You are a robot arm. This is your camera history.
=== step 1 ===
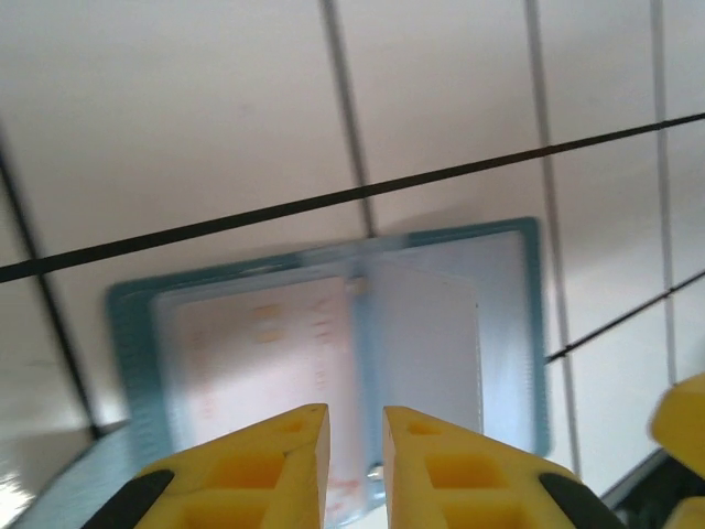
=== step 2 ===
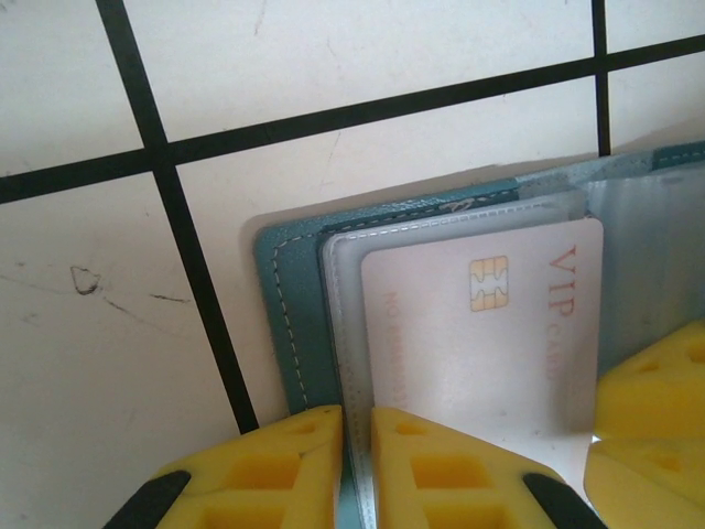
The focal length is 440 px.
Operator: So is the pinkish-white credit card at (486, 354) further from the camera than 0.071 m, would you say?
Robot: yes
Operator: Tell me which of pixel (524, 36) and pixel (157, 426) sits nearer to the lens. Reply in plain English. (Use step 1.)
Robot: For pixel (524, 36) versus pixel (157, 426), closer to the camera is pixel (157, 426).
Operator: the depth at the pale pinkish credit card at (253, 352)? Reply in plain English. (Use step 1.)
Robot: The pale pinkish credit card at (253, 352) is at a depth of 0.138 m.
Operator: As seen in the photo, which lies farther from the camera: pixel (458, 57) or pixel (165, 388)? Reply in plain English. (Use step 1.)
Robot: Between pixel (458, 57) and pixel (165, 388), the greater distance from the camera belongs to pixel (458, 57).
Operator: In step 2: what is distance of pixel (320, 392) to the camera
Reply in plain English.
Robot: Along the camera's viewing axis, pixel (320, 392) is 0.092 m out.
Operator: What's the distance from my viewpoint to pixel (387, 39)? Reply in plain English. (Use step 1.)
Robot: The distance from the camera to pixel (387, 39) comes out to 0.155 m.
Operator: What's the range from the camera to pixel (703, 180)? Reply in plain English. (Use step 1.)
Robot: The z-distance from the camera to pixel (703, 180) is 0.272 m.
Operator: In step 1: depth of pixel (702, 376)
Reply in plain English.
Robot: By my estimate, pixel (702, 376) is 0.106 m from the camera.
